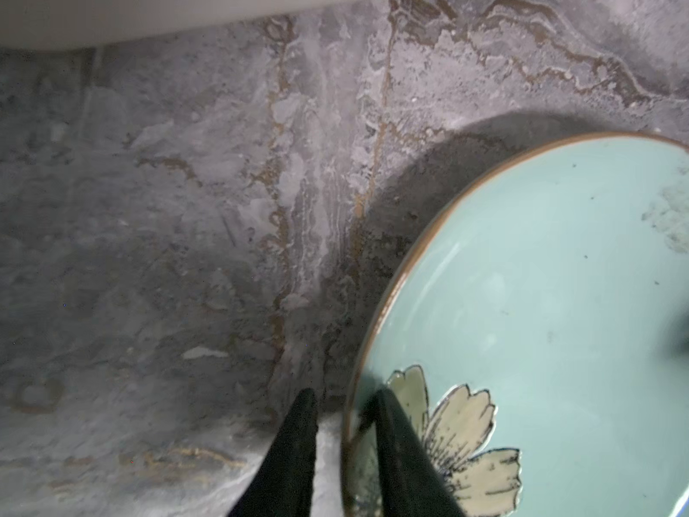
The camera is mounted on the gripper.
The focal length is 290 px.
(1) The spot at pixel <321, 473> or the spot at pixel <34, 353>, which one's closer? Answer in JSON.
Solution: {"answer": "spot at pixel <34, 353>"}
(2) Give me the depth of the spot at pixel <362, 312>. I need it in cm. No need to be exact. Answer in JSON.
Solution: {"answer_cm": 11}
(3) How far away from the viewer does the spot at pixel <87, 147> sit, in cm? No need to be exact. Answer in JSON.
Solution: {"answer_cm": 9}
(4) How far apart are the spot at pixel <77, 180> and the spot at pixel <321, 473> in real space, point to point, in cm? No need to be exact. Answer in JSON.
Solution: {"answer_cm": 13}
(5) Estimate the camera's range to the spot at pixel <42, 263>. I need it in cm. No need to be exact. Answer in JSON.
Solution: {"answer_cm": 9}
